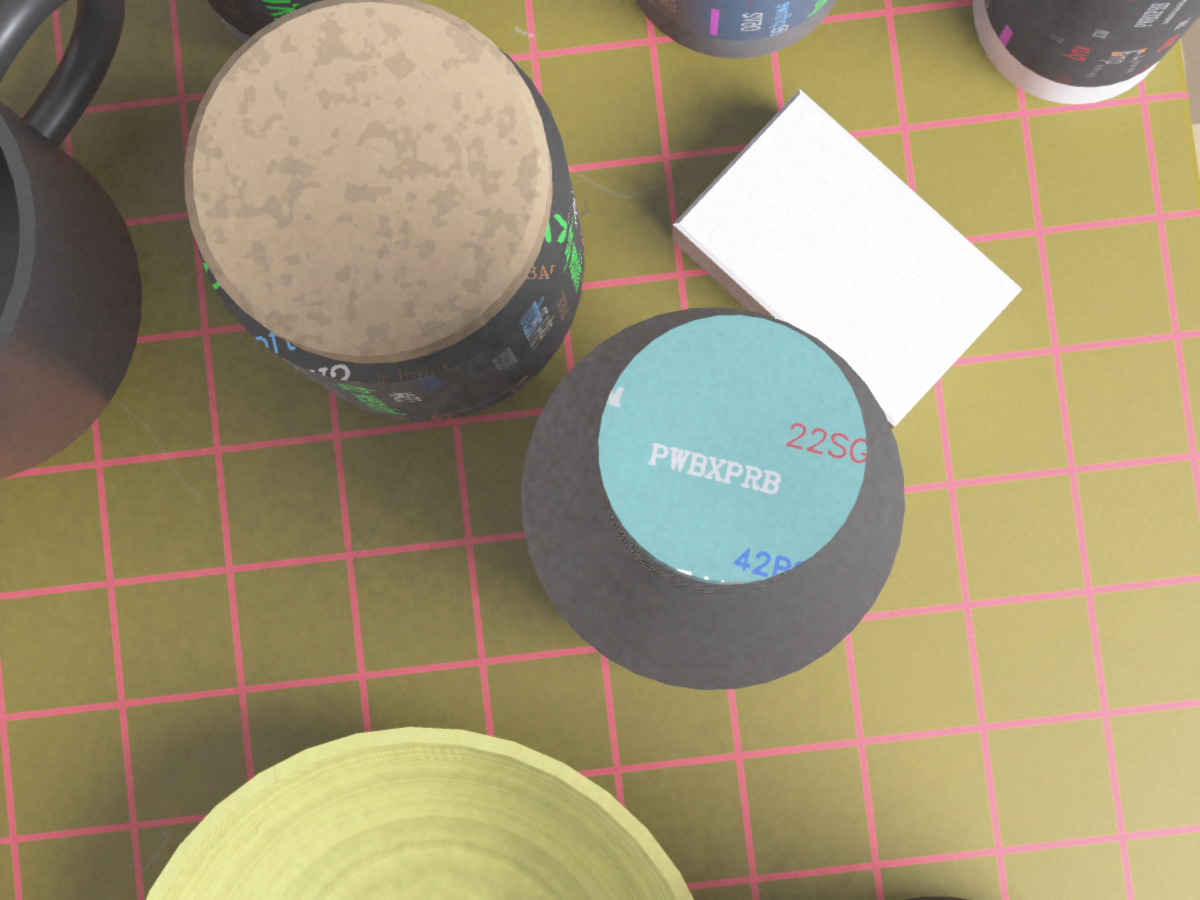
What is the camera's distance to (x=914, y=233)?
446 mm

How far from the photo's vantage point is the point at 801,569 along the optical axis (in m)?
0.288

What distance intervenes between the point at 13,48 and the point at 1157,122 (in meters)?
0.247

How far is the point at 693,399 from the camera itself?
0.770 ft

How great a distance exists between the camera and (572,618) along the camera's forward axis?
1.059 feet

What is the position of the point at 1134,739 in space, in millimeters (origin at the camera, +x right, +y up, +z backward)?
(117, -63, -458)

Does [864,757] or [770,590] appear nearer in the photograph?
[770,590]

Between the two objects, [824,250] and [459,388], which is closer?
[459,388]

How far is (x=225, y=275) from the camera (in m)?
0.370

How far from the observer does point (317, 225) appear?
1.215 ft

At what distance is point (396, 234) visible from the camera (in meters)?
0.370

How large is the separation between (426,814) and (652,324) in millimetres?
167

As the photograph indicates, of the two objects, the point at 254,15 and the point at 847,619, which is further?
the point at 254,15

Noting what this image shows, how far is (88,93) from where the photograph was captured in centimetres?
45.4

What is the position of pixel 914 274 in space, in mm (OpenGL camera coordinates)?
(67, 37, -445)

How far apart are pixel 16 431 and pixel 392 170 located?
11.4cm
